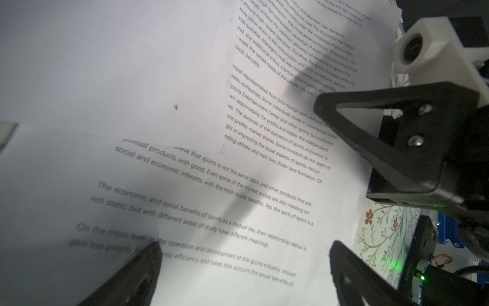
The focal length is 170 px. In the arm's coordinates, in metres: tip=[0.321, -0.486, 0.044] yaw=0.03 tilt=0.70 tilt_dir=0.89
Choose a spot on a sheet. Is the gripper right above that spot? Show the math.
Sheet: pixel (245, 214)
Spot straight below the gripper: (224, 234)
Gap right in the picture ≈ 0.016 m
Gap up in the picture ≈ 0.011 m
Picture right, in the arm's axes = (cos(yaw), sin(yaw)) = (cos(0.03), sin(0.03)) = (1.000, 0.030)
Picture up, in the arm's axes = (-sin(yaw), cos(yaw)) = (-0.030, 1.000)
Move = gap right * picture right + gap up * picture up = 0.016 * (1.000, 0.030) + 0.011 * (-0.030, 1.000) = (0.016, 0.011) m
Goal = tip + move = (0.321, -0.486) + (0.016, 0.011) = (0.337, -0.475) m
Distance to move = sqrt(0.016^2 + 0.011^2) = 0.019 m
Lined up (within 0.02 m)? 0.019 < 0.02, so yes
